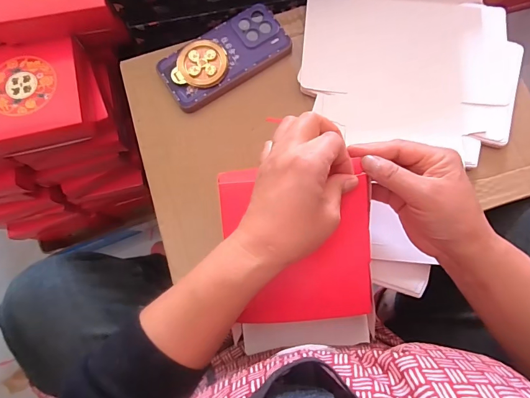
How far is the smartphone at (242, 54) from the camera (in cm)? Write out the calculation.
Edge pixels: (170, 93), (281, 25)
Actual span across the view: about 15.1 cm
Span in pixels = sqrt((281 - 170)^2 + (93 - 25)^2) = 130 px
Focal length: about 350 px
Depth = focal length * actual span / span in pixels = 350 * 15.1 / 130 = 40.7 cm
